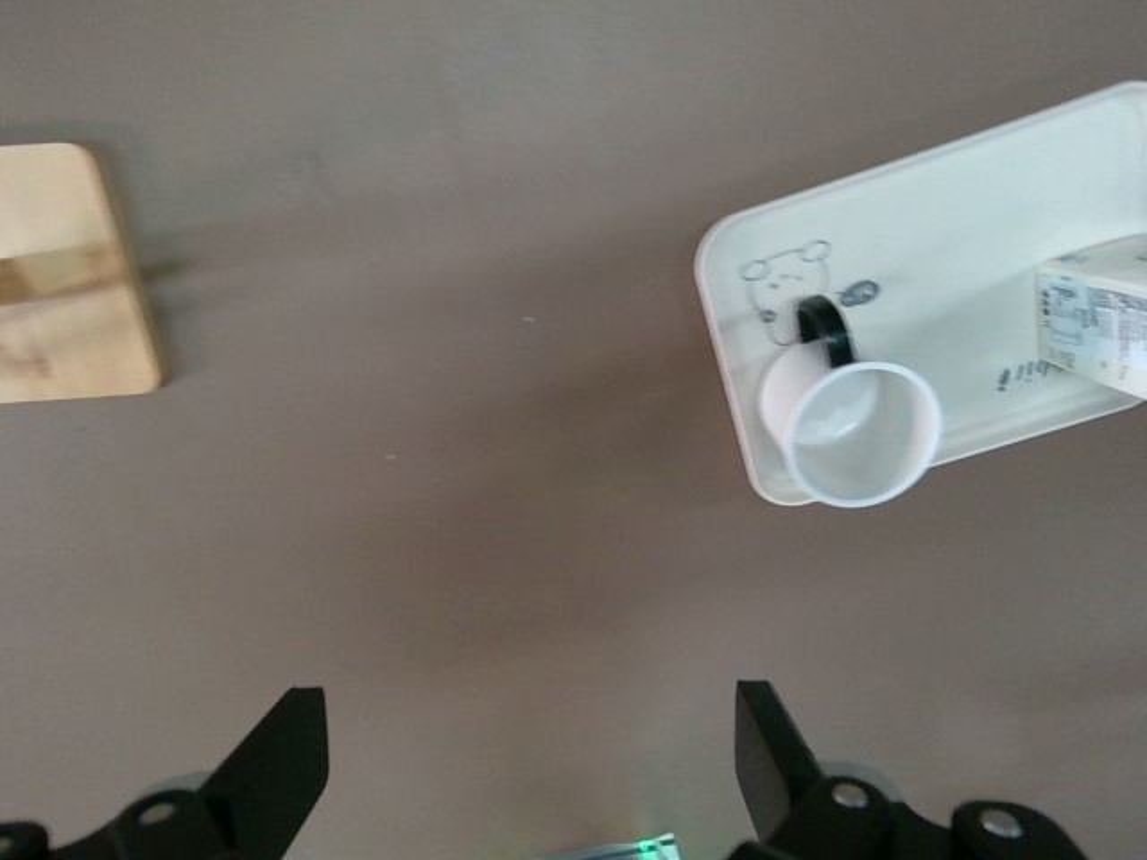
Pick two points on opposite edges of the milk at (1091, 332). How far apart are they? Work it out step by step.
Real size ≈ 8.4 cm
Edge pixels: (1091, 248), (1091, 378)
Size in the image = 378 - 248 = 130 px
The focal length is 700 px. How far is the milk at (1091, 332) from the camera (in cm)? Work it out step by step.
Distance = focal length · real size / size in the image = 700 · 8.4 / 130 = 45.2 cm
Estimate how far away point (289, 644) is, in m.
0.571
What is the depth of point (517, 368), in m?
0.484
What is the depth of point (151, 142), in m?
0.426
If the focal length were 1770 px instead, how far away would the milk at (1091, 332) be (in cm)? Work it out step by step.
Distance = focal length · real size / size in the image = 1770 · 8.4 / 130 = 114.4 cm
